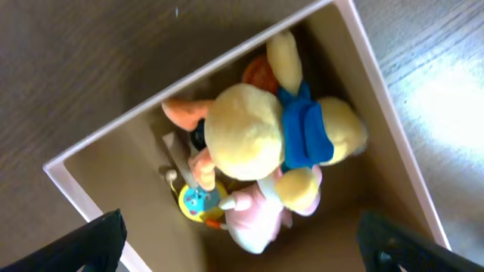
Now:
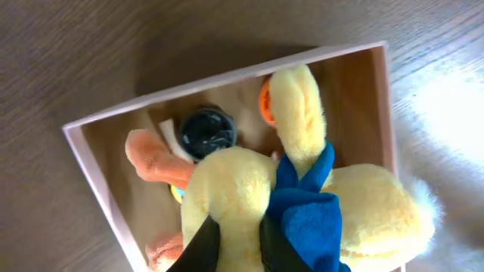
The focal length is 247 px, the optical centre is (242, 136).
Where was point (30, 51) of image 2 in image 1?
[17, 96]
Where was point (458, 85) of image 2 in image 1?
[449, 86]
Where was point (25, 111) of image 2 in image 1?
[16, 155]
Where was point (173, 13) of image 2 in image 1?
[154, 46]
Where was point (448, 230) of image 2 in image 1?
[460, 234]
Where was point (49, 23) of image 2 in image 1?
[33, 67]
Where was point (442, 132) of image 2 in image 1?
[439, 135]
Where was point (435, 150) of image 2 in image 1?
[434, 154]
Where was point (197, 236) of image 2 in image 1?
on the gripper
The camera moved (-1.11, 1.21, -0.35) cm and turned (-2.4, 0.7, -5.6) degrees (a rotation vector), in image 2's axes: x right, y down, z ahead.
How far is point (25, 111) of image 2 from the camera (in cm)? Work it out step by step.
Same point in image 1: (16, 155)
Lens distortion: small
With the camera's turn undone = (16, 155) rotated by (2.4, -0.7, 5.6) degrees = (10, 122)
Shift in x = 10 - 25 = -15 px
Pixels from centre = 10 - 242 = -232 px
Depth = (focal length * move right - pixels from centre * move ahead) / shift = (247 * (-1.11) - (-232) * (-0.35)) / (-15) = (-274.17 - 81.2) / (-15) = -355.37 / (-15) = 23.7 cm
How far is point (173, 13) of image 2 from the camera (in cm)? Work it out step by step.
Same point in image 1: (154, 46)
Lens distortion: small
With the camera's turn undone = (154, 46) rotated by (2.4, -0.7, 5.6) degrees = (159, 25)
Shift in x = 159 - 173 = -14 px
Pixels from centre = 159 - 242 = -83 px
Depth = (focal length * move right - pixels from centre * move ahead) / shift = (247 * (-1.11) - (-83) * (-0.35)) / (-14) = (-274.17 - 29.05) / (-14) = -303.22 / (-14) = 21.7 cm
